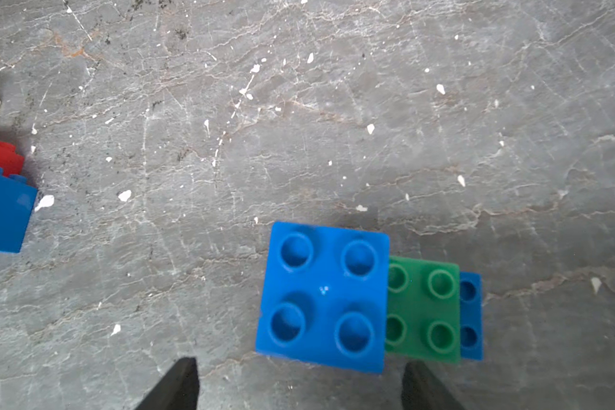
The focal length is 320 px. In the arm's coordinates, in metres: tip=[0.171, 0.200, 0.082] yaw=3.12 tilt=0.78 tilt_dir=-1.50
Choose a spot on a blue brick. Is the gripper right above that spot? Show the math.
Blue brick: at (324, 296)
Where the gripper would land: (318, 343)
Error right in the picture ≈ 0.007 m
Error up in the picture ≈ 0.020 m
Picture right, in the arm's axes = (cos(yaw), sin(yaw)) = (cos(3.12), sin(3.12)) = (-1.000, 0.022)
Picture up, in the arm's axes = (-sin(yaw), cos(yaw)) = (-0.022, -1.000)
Move = error right × picture right + error up × picture up = 0.007 × (-1.000, 0.022) + 0.020 × (-0.022, -1.000) = (-0.007, -0.020) m
Goal = tip + move = (0.171, 0.200) + (-0.007, -0.020) = (0.164, 0.180) m
Distance to move = √((-0.007)² + (-0.020)²) = 0.021 m
Lined up (within 0.02 m)? 0.021 ≥ 0.02, so no
